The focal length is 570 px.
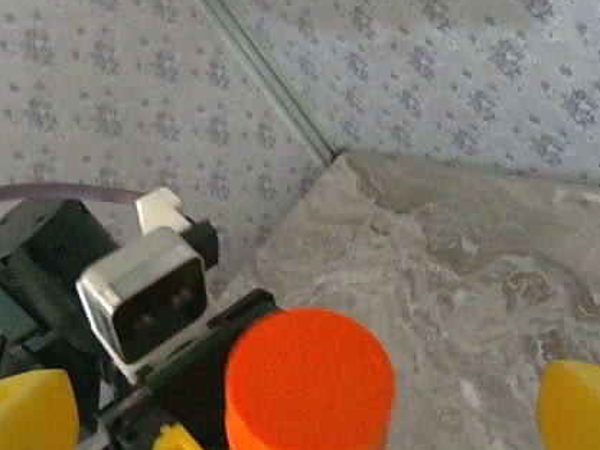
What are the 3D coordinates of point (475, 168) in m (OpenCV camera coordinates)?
(0.229, -0.075, 0.732)

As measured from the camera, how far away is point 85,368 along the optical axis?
31.0 centimetres

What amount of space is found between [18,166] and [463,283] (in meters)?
0.576

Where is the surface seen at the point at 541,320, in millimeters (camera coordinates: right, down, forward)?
(227, 89, 535)

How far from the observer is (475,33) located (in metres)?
0.562

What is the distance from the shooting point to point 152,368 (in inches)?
10.03

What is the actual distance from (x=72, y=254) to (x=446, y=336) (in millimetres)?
412

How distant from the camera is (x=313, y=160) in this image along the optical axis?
3.267ft

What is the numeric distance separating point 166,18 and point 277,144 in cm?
27.4

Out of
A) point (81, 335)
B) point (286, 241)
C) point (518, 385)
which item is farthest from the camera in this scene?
point (286, 241)

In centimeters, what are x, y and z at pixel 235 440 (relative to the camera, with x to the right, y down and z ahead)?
(-1.9, 6.3, 17.0)

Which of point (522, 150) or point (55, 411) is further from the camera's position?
point (522, 150)

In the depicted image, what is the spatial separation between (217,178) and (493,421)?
0.557m

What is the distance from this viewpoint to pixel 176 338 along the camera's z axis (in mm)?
259

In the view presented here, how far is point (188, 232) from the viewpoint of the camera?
239 millimetres

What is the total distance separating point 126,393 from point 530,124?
524 millimetres

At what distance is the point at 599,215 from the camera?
575 millimetres

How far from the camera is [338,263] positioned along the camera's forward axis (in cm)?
75.9

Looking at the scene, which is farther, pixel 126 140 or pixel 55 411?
pixel 126 140

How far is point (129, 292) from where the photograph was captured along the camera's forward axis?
206mm

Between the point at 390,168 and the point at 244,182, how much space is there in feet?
0.799

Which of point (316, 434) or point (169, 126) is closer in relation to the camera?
point (316, 434)

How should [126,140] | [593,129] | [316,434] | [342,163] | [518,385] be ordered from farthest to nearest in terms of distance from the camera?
[342,163] → [126,140] → [593,129] → [518,385] → [316,434]
